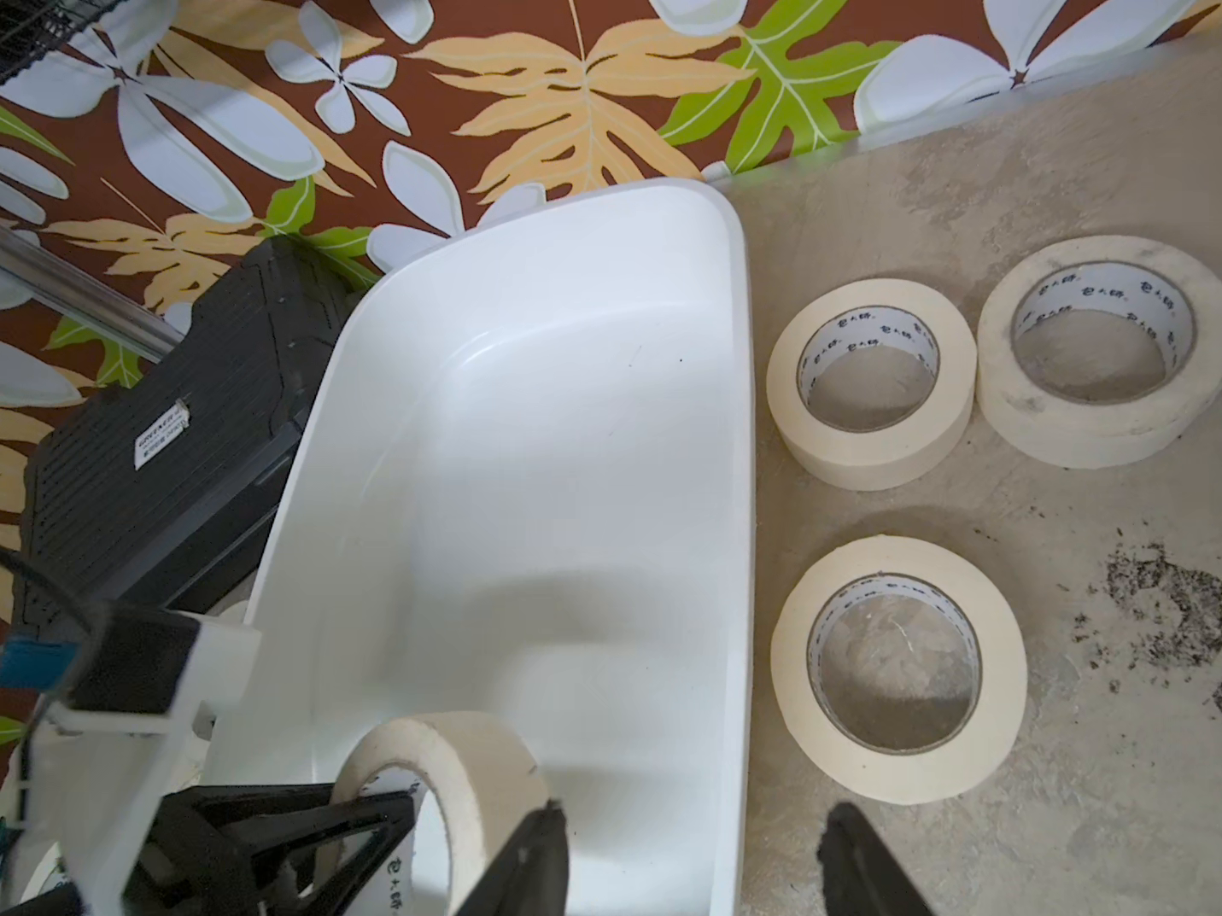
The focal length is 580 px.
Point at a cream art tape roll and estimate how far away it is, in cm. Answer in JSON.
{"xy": [897, 314], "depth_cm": 34.7}
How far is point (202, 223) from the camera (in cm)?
58.7
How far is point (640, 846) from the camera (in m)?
0.319
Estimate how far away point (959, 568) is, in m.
0.282
